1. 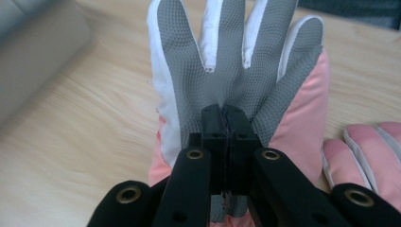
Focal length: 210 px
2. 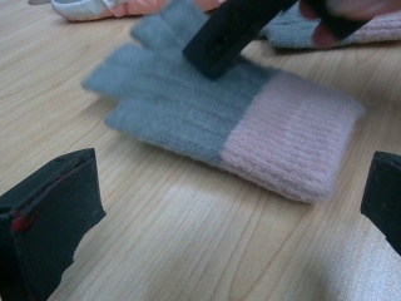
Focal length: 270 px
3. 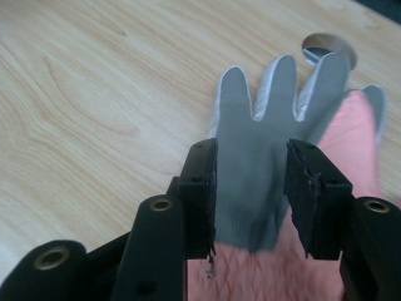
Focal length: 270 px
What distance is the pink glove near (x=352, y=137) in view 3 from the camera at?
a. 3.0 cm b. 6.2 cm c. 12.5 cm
c
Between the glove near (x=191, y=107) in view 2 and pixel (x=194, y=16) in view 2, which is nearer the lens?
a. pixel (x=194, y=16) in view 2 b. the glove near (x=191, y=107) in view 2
b
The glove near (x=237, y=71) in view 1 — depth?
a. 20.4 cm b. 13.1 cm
b
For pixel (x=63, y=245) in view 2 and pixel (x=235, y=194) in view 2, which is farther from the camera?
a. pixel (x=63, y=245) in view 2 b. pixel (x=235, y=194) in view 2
b
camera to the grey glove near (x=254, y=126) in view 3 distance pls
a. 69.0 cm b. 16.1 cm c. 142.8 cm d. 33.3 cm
b
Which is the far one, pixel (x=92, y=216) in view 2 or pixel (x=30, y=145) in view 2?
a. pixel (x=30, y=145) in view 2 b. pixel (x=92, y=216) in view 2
a
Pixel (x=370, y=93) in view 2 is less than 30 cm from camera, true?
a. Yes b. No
a
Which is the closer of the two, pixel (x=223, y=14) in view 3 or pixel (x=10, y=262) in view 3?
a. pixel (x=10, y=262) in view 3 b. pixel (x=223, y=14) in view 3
a
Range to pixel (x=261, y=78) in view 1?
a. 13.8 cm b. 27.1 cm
a
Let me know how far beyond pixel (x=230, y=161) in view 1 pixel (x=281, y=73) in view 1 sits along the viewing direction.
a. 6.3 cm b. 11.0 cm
a
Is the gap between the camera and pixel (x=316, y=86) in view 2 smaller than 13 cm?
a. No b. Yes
a
